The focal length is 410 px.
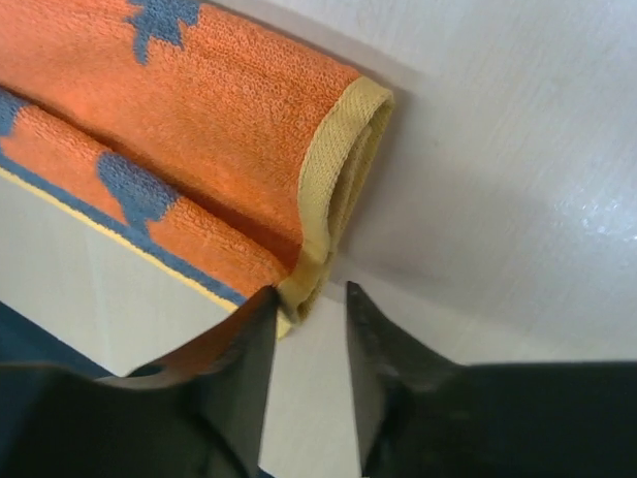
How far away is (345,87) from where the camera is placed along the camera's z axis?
12.1cm

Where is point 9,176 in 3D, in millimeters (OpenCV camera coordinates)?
(-186, -38, 247)

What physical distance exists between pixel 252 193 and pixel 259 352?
70 millimetres

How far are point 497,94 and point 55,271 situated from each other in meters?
0.293

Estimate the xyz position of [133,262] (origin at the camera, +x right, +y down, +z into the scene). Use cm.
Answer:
(-10.6, 1.4, 23.5)

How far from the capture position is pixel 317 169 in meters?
0.126

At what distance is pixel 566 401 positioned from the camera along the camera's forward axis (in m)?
0.032

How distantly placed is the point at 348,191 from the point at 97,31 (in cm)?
11.5

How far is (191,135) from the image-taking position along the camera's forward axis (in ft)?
0.511

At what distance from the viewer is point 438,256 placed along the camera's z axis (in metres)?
0.149

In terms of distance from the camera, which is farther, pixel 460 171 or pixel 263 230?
pixel 263 230

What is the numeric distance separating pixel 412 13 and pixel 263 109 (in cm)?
5.3

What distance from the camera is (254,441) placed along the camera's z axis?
3.83 inches

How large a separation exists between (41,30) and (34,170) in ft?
0.209

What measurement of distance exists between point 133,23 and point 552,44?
5.41 inches

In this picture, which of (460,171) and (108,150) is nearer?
(460,171)

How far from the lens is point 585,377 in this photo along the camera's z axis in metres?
0.033

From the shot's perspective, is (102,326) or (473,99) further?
(102,326)

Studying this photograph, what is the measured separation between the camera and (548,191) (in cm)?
12.2

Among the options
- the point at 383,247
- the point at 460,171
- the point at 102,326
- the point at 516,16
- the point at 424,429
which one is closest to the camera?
the point at 424,429

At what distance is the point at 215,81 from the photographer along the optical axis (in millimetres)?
139

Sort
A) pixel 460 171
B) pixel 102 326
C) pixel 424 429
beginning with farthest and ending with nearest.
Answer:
pixel 102 326 > pixel 460 171 > pixel 424 429

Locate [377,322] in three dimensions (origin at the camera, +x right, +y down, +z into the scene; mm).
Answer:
(15, 21, 103)
